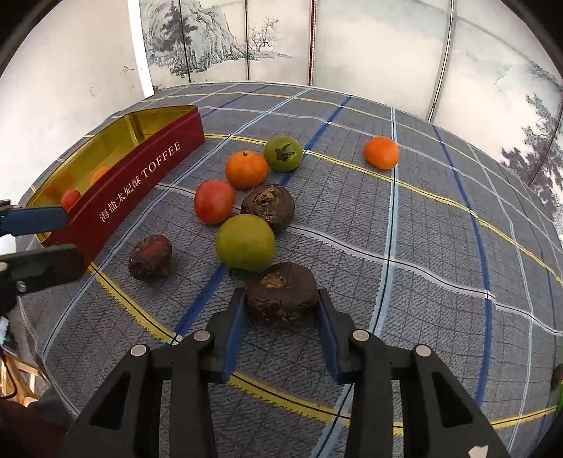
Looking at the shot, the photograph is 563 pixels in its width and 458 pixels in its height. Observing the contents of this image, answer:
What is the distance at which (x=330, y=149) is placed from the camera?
237mm

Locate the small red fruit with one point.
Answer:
(70,199)

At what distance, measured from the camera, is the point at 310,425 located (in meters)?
0.082

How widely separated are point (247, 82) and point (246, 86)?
0.067 meters

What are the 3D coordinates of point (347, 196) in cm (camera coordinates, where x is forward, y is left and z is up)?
(18.6, -6.1, 3.9)

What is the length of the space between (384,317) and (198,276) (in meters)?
0.124

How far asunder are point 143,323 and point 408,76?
0.921m

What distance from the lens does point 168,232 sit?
0.160 m

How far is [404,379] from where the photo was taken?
0.197 feet

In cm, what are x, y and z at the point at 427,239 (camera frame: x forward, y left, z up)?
(15.6, -12.7, 0.0)

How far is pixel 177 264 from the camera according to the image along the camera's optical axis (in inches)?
5.59

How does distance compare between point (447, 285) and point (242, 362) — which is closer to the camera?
point (242, 362)

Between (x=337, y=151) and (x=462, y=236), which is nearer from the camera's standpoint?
(x=462, y=236)

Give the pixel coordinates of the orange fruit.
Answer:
(100, 173)

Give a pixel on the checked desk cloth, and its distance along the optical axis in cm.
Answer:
[422, 247], 15.1 cm

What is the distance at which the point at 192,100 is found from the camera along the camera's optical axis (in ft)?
1.307

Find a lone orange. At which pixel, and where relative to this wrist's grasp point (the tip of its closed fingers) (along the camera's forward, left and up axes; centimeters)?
[381,152], offset (6.8, -10.6, 12.7)

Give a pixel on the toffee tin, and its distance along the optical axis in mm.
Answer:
(140, 172), 173 mm

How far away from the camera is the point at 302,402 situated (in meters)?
0.091

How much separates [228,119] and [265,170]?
0.187m

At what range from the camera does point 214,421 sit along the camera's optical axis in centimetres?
8.2

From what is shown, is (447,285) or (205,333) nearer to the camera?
(205,333)
